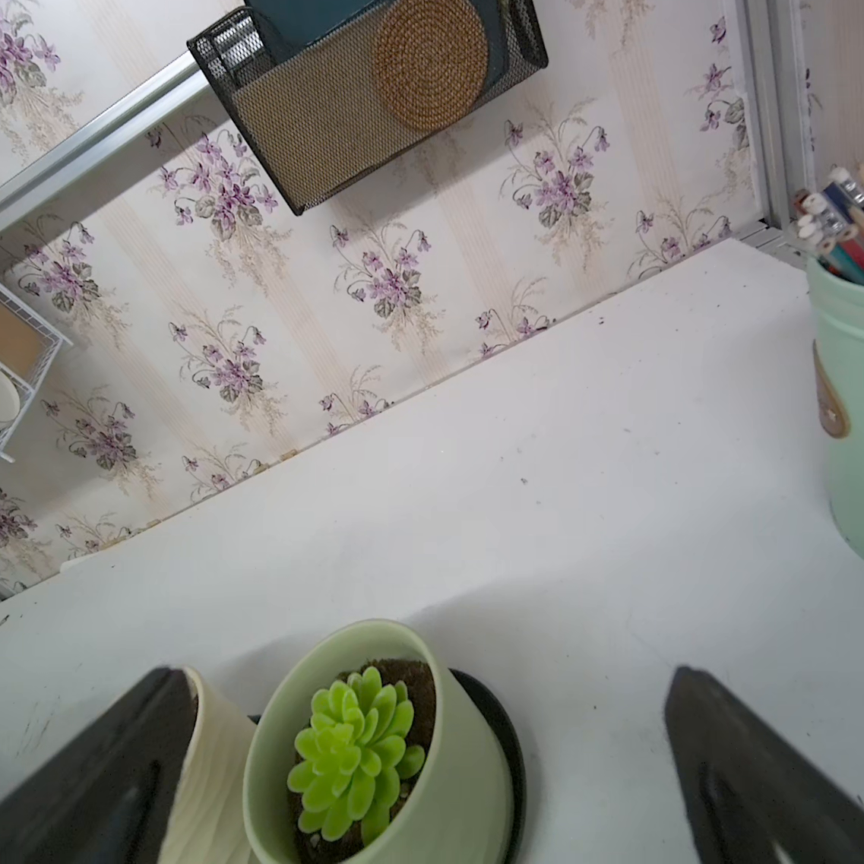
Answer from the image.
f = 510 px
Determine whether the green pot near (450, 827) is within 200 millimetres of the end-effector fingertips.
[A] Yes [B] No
[A]
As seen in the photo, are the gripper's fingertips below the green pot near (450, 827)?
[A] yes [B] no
[B]
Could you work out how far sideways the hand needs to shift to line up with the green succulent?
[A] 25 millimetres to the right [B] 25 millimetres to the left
[B]
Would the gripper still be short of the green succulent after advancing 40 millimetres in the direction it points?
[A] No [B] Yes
[B]
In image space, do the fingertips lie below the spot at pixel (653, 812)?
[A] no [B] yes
[A]
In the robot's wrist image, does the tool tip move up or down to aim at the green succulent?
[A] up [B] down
[B]
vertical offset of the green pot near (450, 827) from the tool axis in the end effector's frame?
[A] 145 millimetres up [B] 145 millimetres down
[B]
